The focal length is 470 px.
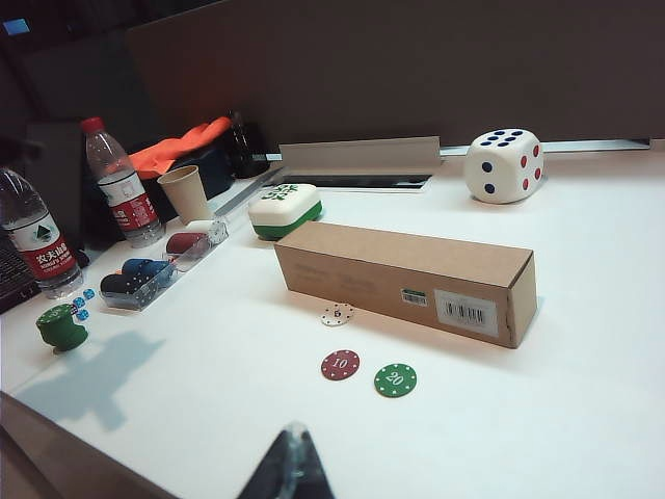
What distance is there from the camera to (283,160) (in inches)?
40.43

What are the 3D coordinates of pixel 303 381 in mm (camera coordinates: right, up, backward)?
(-33, -128, -455)

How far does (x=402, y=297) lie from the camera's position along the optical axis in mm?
480

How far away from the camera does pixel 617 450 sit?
12.72 inches

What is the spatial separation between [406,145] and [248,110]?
1.311 ft

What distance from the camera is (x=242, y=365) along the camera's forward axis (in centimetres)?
49.8

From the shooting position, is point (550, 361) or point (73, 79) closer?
point (550, 361)

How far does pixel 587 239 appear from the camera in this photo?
1.769 feet

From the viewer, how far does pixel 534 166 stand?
0.650m

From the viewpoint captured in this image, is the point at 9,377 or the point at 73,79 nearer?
the point at 9,377

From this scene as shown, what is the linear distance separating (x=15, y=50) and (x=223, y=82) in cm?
233.9

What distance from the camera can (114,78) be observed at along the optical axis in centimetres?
305.5

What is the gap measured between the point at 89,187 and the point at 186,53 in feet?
1.334

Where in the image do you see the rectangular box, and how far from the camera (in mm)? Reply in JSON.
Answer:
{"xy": [410, 277], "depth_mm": 459}

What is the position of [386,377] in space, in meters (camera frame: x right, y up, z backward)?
(0.043, -0.119, -0.432)

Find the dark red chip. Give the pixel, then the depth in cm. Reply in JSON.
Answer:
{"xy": [340, 364], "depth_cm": 46.2}

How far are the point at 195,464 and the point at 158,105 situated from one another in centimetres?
102.3

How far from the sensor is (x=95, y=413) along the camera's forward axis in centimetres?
49.0

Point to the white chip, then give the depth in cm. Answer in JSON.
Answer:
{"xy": [338, 313], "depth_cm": 53.4}

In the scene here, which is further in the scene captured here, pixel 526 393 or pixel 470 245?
pixel 470 245
